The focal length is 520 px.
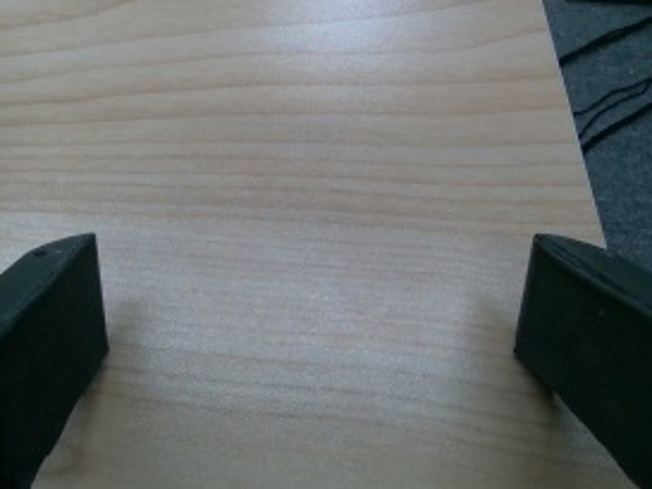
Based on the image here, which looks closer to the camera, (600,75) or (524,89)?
(524,89)

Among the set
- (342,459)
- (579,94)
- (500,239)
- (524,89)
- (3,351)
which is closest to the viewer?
(3,351)

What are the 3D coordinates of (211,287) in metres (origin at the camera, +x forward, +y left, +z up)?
(0.108, 0.024, -0.009)

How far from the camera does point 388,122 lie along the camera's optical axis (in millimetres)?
131

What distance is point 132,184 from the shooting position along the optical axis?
117mm

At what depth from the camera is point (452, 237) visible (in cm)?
11.8

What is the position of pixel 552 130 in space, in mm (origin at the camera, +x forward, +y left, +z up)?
(134, -56, 29)

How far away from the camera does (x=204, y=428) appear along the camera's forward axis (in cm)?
9.5

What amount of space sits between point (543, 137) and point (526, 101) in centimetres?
1.2

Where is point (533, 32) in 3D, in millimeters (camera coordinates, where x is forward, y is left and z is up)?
(150, -57, 60)

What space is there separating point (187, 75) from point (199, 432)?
9.0cm

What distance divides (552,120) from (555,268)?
0.219ft

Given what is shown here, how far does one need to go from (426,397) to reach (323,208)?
4.5 centimetres

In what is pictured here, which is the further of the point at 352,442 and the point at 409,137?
the point at 409,137

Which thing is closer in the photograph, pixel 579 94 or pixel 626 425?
pixel 626 425

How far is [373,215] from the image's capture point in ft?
0.391

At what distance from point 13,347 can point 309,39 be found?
0.113m

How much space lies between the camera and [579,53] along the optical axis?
119.7cm

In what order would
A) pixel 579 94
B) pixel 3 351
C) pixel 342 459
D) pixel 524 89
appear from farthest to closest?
pixel 579 94 → pixel 524 89 → pixel 342 459 → pixel 3 351

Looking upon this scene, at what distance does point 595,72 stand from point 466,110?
1.218m

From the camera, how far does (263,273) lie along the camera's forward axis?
0.110 meters

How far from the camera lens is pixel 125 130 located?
0.406ft

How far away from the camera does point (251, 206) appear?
11.7cm
